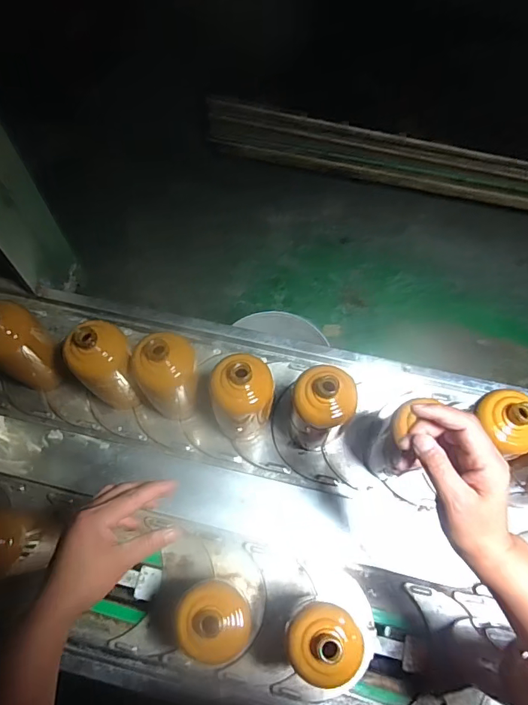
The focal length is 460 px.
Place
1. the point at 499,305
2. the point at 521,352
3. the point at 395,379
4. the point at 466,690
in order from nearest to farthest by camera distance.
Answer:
the point at 466,690 < the point at 395,379 < the point at 521,352 < the point at 499,305

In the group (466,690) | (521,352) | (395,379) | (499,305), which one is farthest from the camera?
(499,305)

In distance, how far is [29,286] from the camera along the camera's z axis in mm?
739

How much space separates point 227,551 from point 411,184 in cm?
146.0

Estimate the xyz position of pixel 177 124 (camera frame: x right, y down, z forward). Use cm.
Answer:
(-30.1, -77.5, 164.9)

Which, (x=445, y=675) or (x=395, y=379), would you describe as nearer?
(x=445, y=675)

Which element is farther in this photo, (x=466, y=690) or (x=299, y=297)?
(x=299, y=297)

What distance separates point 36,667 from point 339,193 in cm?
169.1

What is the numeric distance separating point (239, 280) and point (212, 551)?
1.075 m

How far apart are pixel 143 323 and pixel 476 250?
50.81 inches

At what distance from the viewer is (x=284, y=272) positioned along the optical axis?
1.584 metres

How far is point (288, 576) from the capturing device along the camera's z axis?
0.619 meters

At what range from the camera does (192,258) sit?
164.0 cm

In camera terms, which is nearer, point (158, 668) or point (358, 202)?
point (158, 668)

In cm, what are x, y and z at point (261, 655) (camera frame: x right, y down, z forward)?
(-0.3, 40.5, 57.2)

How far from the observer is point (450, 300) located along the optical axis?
156.1 centimetres

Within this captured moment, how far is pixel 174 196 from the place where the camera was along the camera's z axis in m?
1.742

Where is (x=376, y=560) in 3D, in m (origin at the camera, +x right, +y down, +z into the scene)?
(0.161, 0.297, 0.633)

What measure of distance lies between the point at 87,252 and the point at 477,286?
4.556ft

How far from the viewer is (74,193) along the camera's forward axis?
1.607m

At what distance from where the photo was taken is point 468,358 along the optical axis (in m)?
1.534

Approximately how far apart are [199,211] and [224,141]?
0.830 ft

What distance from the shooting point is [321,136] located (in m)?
1.656
